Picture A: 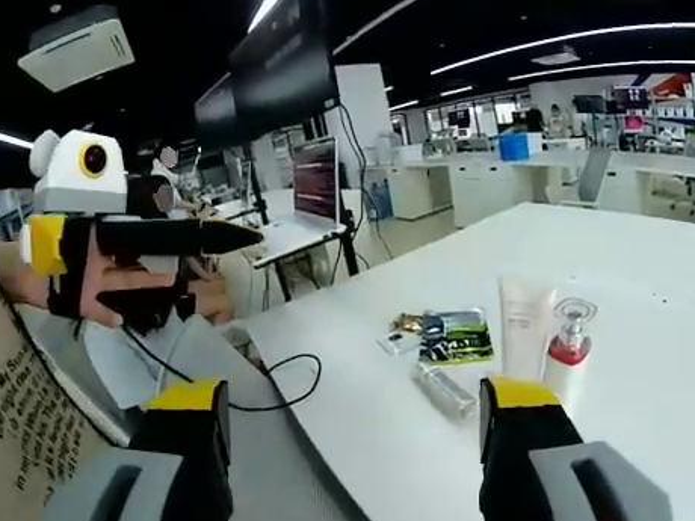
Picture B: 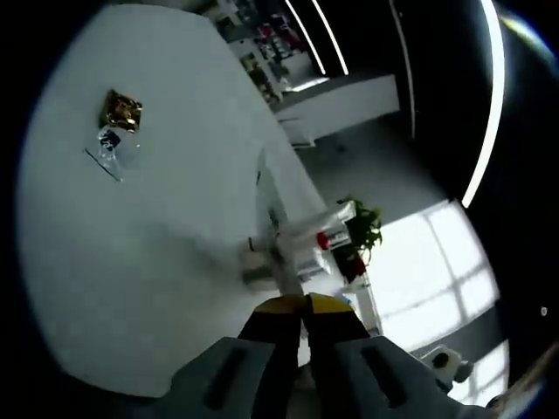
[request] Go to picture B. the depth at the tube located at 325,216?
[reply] approximately 230 millimeters
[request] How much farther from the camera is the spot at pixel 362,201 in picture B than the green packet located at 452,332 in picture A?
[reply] 2113 millimeters
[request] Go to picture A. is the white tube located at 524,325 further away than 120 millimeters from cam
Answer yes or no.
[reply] yes
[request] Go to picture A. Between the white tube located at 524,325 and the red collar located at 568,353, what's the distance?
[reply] approximately 56 millimeters
